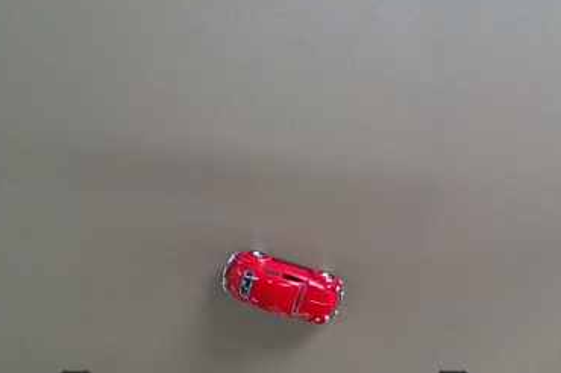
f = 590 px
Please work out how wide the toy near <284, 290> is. 4.7 cm
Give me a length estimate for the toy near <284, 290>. 11.2 cm
